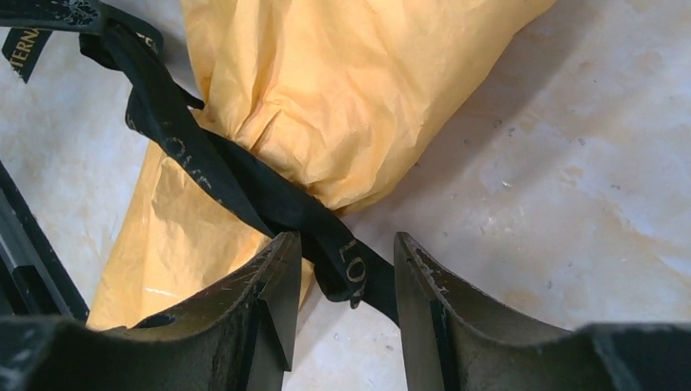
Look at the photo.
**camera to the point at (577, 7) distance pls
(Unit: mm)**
170 millimeters.

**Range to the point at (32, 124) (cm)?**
34.8 centimeters.

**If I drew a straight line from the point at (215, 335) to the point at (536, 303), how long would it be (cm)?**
14.8 centimeters.

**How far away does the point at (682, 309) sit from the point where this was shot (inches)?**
5.8 inches.

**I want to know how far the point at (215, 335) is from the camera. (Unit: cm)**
6.4 centimeters.

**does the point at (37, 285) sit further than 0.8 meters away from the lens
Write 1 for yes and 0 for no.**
0

